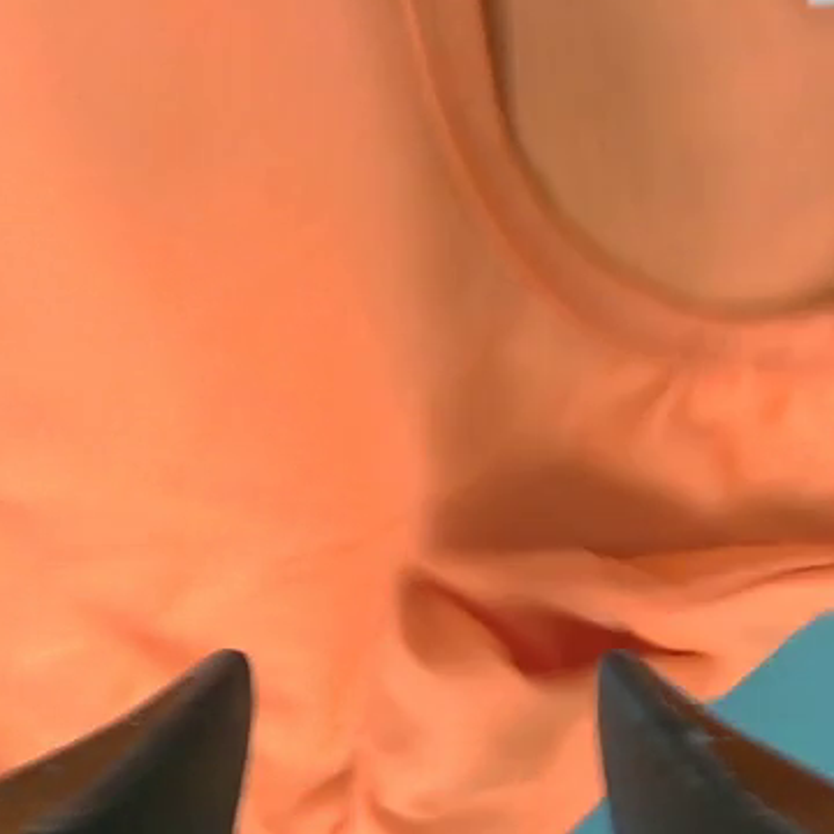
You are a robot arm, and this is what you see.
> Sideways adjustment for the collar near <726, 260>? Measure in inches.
2.5 inches right, approximately.
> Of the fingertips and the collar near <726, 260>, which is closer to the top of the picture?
The collar near <726, 260> is closer to the top edge than the fingertips.
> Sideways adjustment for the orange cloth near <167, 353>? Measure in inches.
2.7 inches left, approximately.
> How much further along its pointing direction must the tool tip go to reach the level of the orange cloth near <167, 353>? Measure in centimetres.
Approximately 10.9 centimetres.
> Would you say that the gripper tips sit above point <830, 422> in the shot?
No.
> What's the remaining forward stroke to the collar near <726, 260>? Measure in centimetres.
Approximately 8.5 centimetres.
